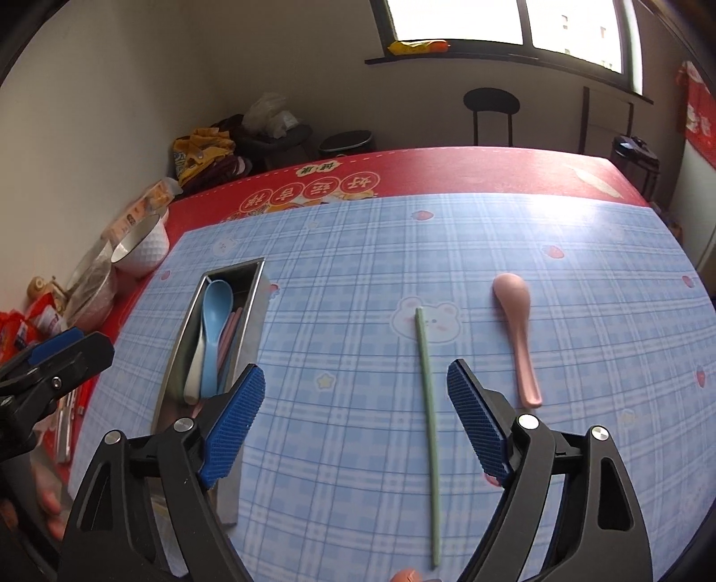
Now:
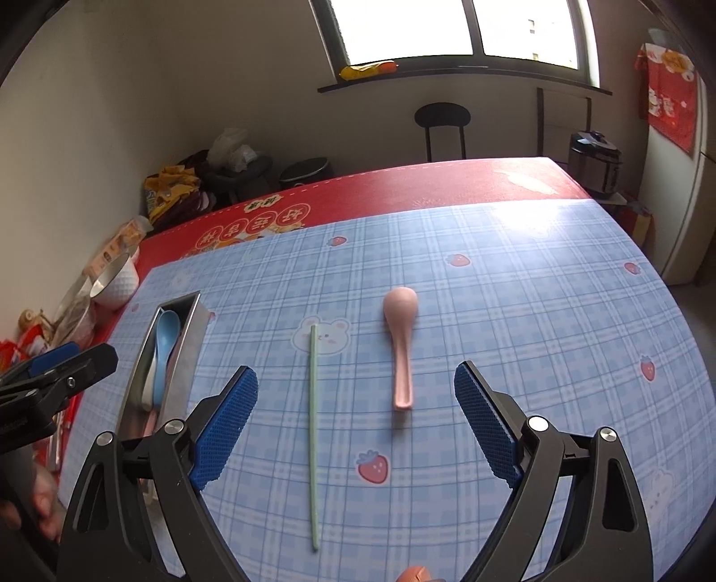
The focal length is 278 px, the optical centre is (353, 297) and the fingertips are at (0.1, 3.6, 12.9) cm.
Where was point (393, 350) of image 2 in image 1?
[512, 341]
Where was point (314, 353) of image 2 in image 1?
[424, 341]
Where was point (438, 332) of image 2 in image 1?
[549, 325]
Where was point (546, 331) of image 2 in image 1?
[633, 333]
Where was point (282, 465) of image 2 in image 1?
[393, 475]
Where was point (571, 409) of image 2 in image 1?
[653, 407]
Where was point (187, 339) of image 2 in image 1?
[251, 315]
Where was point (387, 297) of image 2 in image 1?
[497, 283]
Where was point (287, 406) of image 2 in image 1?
[395, 404]
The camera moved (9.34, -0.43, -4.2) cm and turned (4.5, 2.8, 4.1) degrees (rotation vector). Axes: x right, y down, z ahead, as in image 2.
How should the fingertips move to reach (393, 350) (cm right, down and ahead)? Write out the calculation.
Match in image 1: (512, 341)
Lens distortion: too large to triangulate
Depth ~ 26.1 cm
Right of the camera ~ 3.9 cm
Down from the camera ~ 5.1 cm
From the fingertips = (right, down, depth) - fingertips = (3.9, 5.1, 26.1) - (0.1, 3.6, 12.9) = (3.8, 1.5, 13.2) cm
Is that point where the fingertips would close? no
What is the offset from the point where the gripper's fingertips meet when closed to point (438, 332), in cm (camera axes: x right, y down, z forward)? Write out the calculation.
Match in image 1: (549, 325)
Lens distortion: too large to triangulate
Depth ~ 26.1 cm
Right of the camera ~ 8.3 cm
Down from the camera ~ 3.5 cm
From the fingertips = (right, down, depth) - fingertips = (8.3, 3.5, 26.1) - (0.1, 3.6, 12.9) = (8.2, -0.1, 13.2) cm
Is that point where the fingertips would close? no
